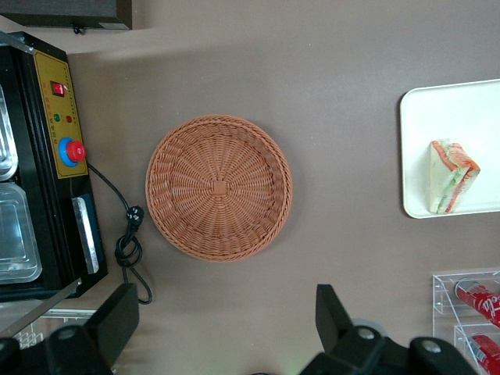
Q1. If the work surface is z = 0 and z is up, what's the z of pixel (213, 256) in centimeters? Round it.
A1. 5cm

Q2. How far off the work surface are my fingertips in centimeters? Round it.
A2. 49cm

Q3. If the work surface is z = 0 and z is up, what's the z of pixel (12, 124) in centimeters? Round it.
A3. 13cm

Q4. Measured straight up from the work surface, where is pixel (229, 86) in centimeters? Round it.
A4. 0cm

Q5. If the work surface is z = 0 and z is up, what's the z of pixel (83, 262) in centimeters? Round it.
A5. 9cm

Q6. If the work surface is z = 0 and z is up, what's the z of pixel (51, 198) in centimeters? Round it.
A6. 13cm

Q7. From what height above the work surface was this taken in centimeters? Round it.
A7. 64cm

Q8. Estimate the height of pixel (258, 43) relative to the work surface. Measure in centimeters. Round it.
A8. 0cm

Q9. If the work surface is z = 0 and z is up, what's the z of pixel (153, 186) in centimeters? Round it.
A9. 5cm

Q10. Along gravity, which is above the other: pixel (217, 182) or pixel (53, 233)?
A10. Pixel (53, 233)

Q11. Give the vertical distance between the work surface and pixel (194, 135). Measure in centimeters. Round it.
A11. 3cm

